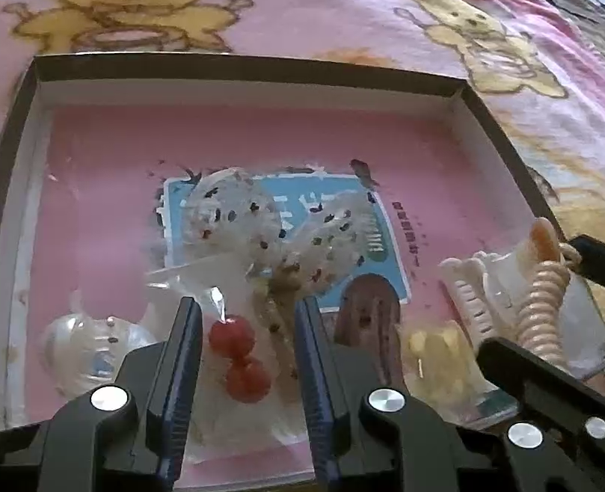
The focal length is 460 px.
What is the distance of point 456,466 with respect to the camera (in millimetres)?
70

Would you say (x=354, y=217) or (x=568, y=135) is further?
(x=568, y=135)

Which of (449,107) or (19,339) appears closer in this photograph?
(19,339)

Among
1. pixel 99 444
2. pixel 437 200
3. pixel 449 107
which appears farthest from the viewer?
pixel 449 107

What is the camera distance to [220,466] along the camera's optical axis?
6.56 inches

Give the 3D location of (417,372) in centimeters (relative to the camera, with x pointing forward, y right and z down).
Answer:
(17.6, 4.7, 5.1)

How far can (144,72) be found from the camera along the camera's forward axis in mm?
248

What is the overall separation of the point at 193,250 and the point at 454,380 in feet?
0.40

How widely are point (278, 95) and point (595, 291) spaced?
266mm

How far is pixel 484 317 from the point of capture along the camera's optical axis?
8.61 inches

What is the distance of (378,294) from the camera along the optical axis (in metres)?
0.23

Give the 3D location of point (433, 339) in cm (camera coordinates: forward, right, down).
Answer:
(18.3, 5.4, 3.9)

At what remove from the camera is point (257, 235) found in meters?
0.19

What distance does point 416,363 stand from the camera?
0.579 feet

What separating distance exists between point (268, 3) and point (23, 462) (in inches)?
15.91

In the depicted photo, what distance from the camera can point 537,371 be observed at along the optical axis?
12.4 centimetres

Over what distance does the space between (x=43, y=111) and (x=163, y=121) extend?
7.3 cm

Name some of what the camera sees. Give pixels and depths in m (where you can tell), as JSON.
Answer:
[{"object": "shallow dark-rimmed box", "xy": [246, 66], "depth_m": 0.267}, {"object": "beige spiral hair tie", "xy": [545, 302]}, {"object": "brown clip", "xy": [366, 325], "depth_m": 0.218}]
